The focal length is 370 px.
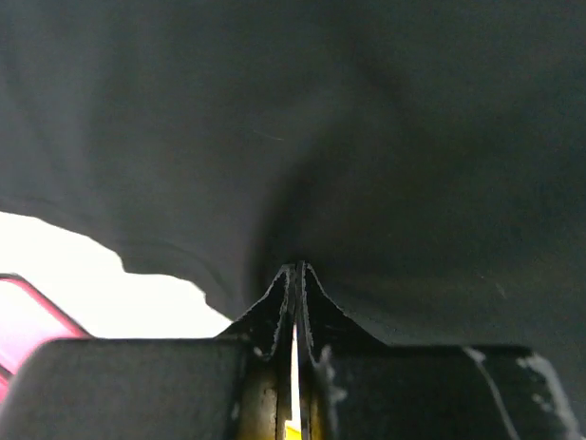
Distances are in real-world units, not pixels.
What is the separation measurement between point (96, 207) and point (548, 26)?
203mm

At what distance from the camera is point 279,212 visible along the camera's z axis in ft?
0.448

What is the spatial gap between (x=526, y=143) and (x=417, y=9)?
0.041 metres

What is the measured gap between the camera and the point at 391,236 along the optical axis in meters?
0.118

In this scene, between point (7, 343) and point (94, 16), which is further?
point (7, 343)

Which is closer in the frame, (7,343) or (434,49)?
(434,49)

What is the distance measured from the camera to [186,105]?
0.130m

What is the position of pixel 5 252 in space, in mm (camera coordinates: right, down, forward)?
(-248, 28, 322)

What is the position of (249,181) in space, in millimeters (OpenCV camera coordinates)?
(-16, -14, 136)

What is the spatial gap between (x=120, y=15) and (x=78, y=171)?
0.093m

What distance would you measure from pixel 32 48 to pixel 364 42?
5.56 inches

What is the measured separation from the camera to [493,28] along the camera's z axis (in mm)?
77

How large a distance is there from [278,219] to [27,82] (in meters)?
0.132

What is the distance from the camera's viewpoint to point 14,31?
153 millimetres

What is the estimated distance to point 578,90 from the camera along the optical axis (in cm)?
7.7

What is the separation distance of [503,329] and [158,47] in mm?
147

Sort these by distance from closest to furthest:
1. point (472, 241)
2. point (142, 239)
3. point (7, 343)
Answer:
point (472, 241) < point (142, 239) < point (7, 343)

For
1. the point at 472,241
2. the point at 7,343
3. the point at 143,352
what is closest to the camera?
the point at 143,352

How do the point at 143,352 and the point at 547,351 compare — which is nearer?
the point at 143,352

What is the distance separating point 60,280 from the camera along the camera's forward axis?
0.299 meters

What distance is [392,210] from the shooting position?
113 mm

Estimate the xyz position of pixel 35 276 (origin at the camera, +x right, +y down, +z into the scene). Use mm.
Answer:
(-222, 48, 323)

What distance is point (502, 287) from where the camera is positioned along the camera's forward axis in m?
0.112
